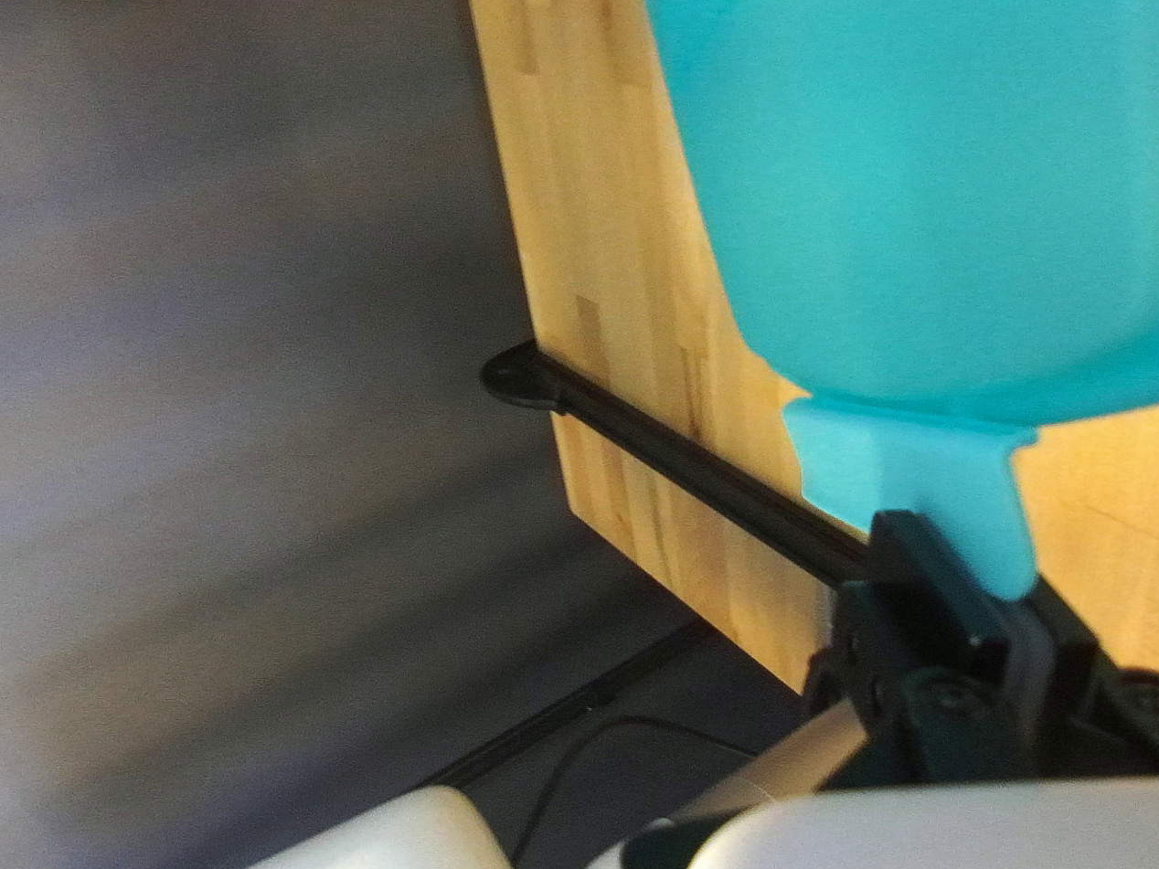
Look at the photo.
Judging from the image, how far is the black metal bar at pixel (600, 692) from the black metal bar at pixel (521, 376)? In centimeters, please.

48.0 centimeters.

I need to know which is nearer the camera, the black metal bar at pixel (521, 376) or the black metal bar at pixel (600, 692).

The black metal bar at pixel (521, 376).

